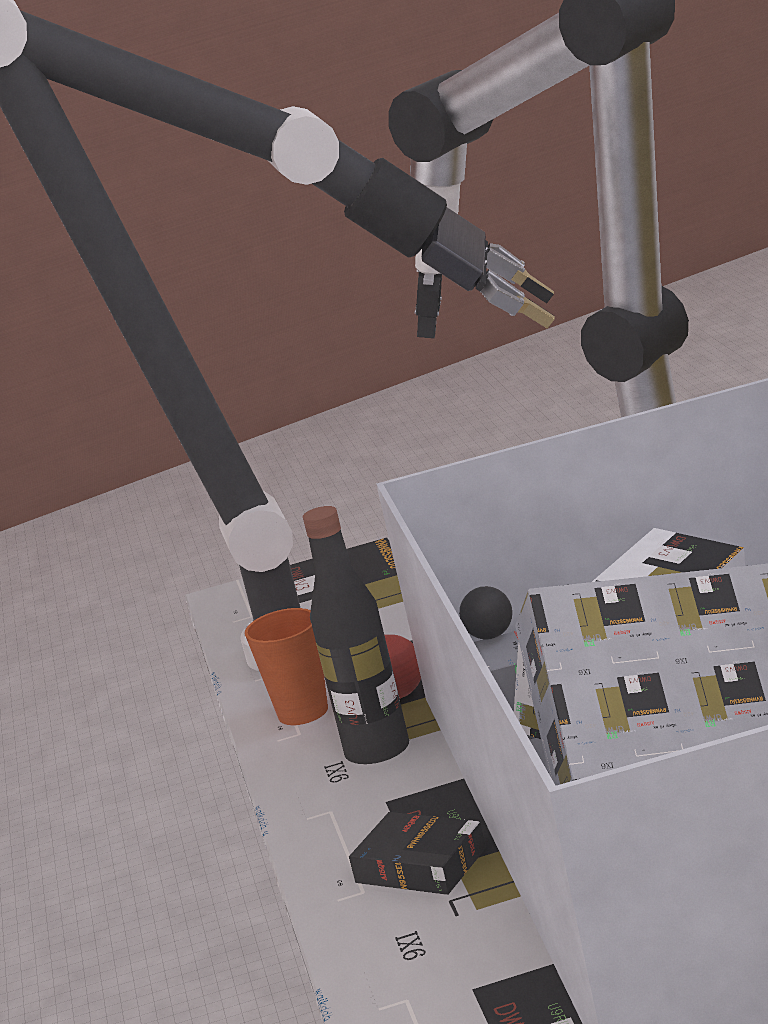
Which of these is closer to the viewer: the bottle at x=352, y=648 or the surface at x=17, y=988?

The bottle at x=352, y=648, it seems.

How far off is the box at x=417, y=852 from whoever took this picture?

It's roughly 5 ft from the lens.

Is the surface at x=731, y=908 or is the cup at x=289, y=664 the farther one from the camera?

Looks like the cup at x=289, y=664.

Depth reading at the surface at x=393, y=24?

Approximately 17 ft.

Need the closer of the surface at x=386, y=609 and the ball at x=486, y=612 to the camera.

That's the ball at x=486, y=612.

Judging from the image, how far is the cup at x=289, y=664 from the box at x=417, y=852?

Around 1 ft.

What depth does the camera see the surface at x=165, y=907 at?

Roughly 10 ft from the viewpoint.

